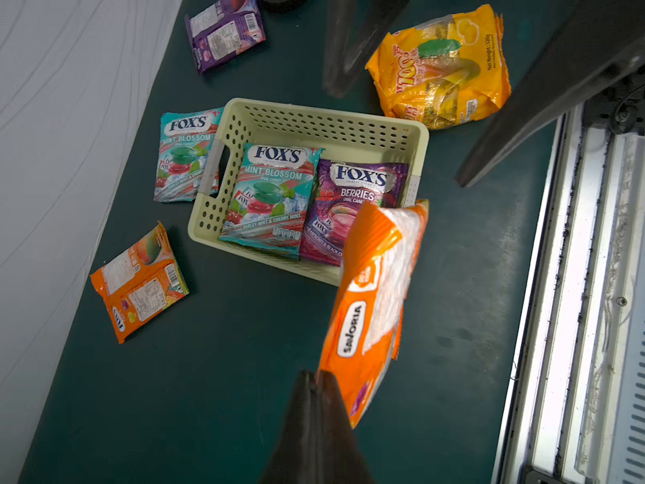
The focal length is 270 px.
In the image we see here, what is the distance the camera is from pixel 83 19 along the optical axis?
1.328 feet

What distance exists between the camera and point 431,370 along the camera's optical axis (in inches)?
12.82

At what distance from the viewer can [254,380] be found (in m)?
0.386

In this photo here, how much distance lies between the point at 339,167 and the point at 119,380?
1.566 feet

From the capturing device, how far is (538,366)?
0.299 meters

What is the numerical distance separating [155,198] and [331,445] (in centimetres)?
52.1

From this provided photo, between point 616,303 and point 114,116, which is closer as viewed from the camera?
point 616,303

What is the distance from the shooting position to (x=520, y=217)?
0.322 m

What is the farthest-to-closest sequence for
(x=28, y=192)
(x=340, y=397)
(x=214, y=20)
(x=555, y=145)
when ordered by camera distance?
(x=214, y=20) → (x=28, y=192) → (x=555, y=145) → (x=340, y=397)

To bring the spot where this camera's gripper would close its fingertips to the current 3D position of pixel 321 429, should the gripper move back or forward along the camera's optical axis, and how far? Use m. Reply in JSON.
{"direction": "back", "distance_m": 0.026}

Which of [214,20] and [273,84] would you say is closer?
[273,84]

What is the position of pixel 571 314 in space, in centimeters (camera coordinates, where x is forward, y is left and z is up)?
(29.2, -26.1, -7.1)

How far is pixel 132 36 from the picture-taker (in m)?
0.476

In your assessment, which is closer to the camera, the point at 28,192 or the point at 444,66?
the point at 444,66

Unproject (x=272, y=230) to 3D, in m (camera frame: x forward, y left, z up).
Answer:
(0.372, 0.069, 0.016)

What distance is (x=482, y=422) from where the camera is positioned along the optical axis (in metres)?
0.316

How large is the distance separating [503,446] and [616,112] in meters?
0.345

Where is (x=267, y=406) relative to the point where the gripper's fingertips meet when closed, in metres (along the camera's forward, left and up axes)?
(0.282, 0.074, -0.164)

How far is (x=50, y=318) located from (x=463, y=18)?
75.7cm

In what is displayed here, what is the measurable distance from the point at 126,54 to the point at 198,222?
1.224 feet

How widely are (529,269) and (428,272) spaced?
0.109 m

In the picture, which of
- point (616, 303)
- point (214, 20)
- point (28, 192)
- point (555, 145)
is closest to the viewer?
point (616, 303)

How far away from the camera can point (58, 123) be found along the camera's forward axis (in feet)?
1.375

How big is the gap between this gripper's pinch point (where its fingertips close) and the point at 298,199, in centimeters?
29.1

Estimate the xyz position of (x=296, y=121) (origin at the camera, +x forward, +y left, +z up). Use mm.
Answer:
(369, 37, 156)

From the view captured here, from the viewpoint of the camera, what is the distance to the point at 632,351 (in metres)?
0.281

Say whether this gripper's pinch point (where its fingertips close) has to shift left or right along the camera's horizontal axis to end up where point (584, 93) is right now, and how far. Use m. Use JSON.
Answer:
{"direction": "right", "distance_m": 0.071}
